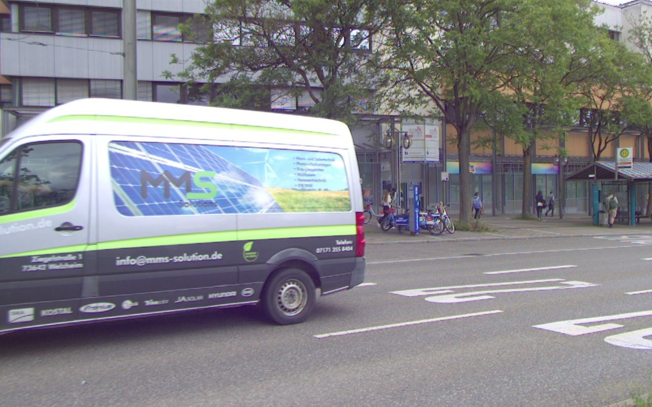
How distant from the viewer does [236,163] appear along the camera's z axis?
6256 mm

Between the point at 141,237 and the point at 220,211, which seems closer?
the point at 141,237

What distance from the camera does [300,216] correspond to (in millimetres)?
6583

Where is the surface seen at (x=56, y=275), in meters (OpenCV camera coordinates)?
(-2.65, 0.68, 5.20)

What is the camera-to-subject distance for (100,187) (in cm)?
575

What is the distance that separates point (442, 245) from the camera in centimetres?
1681

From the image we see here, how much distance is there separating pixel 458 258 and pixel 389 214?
6.74m

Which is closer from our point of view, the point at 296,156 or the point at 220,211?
the point at 220,211

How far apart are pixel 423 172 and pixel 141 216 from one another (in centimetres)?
2945

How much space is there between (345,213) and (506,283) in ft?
13.3

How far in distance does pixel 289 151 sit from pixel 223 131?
2.91 feet

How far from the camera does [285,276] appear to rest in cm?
651

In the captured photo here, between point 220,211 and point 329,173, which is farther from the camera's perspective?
point 329,173

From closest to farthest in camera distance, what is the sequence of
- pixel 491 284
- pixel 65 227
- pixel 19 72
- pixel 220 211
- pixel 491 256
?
pixel 65 227
pixel 220 211
pixel 491 284
pixel 491 256
pixel 19 72

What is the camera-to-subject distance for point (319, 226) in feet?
22.2

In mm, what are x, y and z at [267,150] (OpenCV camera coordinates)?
(-727, -626, 6511)

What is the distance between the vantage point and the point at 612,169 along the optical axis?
27.2 metres

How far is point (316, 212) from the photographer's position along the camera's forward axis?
683 centimetres

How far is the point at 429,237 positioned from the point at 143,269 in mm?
14036

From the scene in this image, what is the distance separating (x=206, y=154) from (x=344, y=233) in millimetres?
2110

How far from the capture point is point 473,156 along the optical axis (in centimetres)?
3343

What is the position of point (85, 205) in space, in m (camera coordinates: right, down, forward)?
(-2.47, 0.01, 5.40)

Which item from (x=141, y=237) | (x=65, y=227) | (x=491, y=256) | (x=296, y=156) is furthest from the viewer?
(x=491, y=256)
